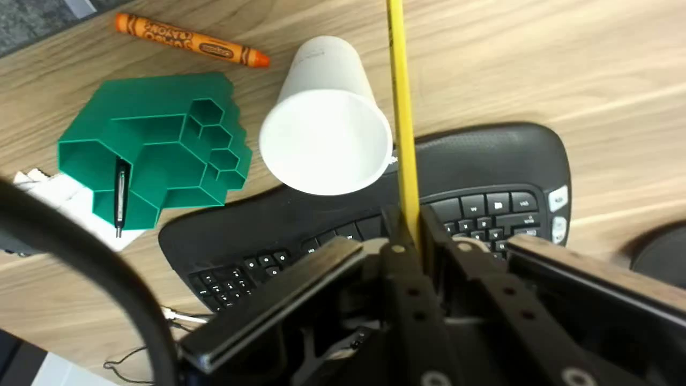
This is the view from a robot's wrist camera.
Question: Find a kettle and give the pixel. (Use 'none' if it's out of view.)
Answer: none

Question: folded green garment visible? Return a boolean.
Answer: false

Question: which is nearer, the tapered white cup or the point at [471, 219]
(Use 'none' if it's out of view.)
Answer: tapered white cup

